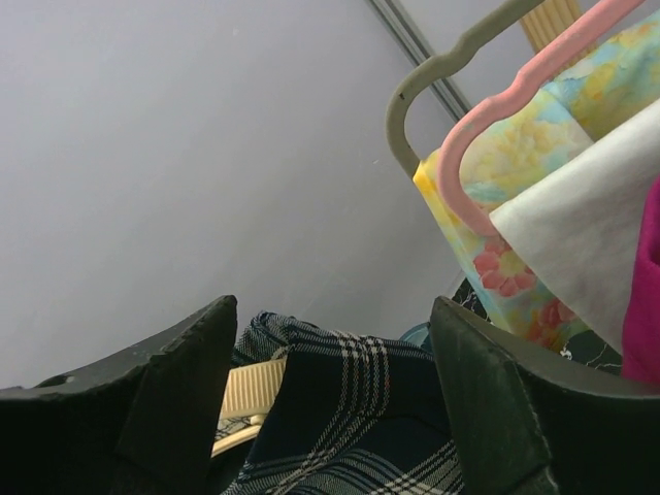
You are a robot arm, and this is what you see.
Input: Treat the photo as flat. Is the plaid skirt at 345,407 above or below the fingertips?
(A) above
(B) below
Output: B
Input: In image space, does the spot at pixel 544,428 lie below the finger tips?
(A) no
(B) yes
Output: B
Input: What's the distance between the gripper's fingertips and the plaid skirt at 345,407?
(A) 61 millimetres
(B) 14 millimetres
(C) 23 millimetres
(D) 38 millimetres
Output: A
